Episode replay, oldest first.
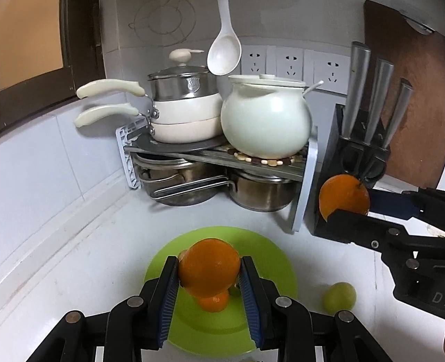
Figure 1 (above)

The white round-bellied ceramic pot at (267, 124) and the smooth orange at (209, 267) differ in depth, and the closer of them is the smooth orange.
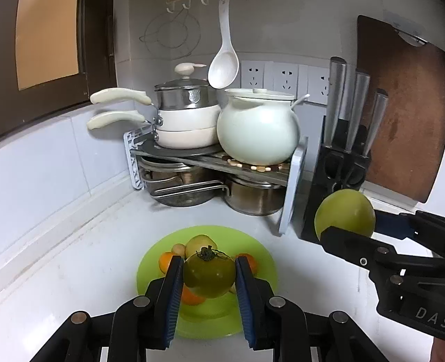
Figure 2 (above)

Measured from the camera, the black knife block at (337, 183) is 32 centimetres away.
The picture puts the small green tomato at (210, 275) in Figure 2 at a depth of 10 centimetres.
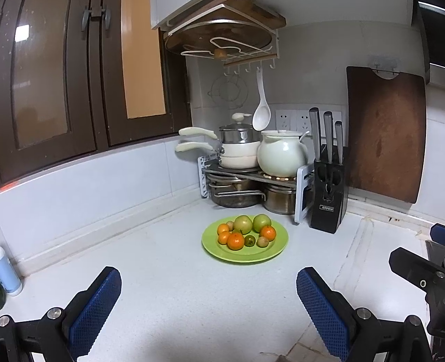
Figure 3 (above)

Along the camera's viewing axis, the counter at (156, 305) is 33 centimetres out.
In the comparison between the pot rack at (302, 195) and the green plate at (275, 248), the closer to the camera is the green plate.
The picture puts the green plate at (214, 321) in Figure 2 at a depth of 23 centimetres.
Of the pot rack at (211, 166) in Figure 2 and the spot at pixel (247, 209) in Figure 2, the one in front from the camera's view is the pot rack at (211, 166) in Figure 2.
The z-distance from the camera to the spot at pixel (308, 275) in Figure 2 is 31 centimetres.
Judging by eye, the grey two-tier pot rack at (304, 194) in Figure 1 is 31 centimetres from the camera.
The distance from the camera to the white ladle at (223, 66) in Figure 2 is 40 centimetres.
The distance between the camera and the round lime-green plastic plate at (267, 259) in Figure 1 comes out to 31 centimetres.
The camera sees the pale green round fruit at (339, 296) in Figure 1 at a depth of 22 centimetres.
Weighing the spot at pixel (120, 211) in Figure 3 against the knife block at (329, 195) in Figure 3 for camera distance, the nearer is the knife block at (329, 195) in Figure 3.
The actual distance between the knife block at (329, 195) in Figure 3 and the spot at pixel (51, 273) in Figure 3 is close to 77 centimetres.
